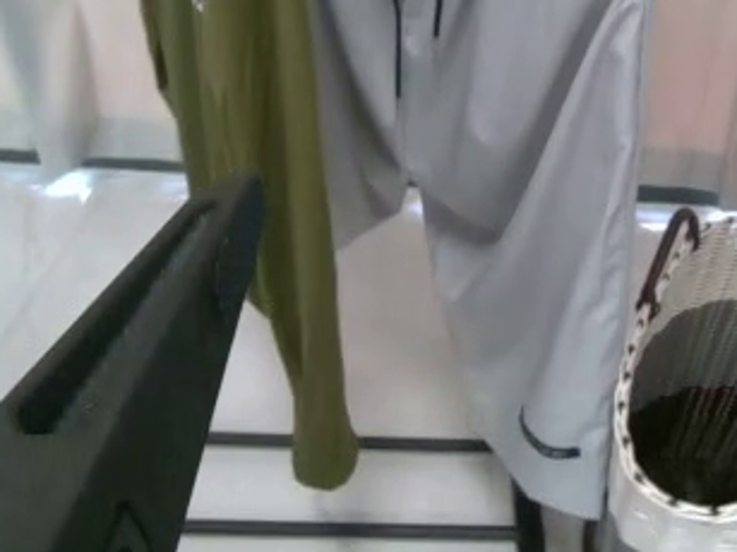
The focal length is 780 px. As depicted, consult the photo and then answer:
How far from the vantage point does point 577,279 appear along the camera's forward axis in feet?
2.067

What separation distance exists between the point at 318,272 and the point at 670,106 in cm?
122.2

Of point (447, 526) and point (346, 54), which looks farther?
point (447, 526)

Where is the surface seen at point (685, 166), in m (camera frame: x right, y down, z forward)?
(0.721, -0.247, 1.658)

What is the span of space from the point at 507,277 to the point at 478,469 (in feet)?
1.805

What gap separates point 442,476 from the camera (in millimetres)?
1163

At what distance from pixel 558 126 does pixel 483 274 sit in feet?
0.721

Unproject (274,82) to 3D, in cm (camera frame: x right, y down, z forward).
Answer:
(-6.2, -13.5, 54.4)

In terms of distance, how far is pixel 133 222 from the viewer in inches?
63.81

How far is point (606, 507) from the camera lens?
781 millimetres

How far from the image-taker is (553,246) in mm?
629

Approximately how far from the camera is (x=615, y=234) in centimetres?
58.3

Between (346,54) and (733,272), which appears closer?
(346,54)

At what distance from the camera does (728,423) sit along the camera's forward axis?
1082 mm

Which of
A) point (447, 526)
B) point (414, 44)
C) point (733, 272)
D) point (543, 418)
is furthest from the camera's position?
point (447, 526)

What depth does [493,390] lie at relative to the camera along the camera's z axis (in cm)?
84.3

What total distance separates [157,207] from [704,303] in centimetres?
111.5

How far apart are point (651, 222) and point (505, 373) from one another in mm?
993

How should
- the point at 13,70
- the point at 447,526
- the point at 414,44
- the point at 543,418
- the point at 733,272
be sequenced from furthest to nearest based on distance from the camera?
the point at 13,70 → the point at 447,526 → the point at 733,272 → the point at 543,418 → the point at 414,44

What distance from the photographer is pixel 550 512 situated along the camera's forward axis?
110.6 cm

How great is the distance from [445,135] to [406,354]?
0.732m

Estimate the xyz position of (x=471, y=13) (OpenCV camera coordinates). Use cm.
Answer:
(7.9, -20.1, 57.2)
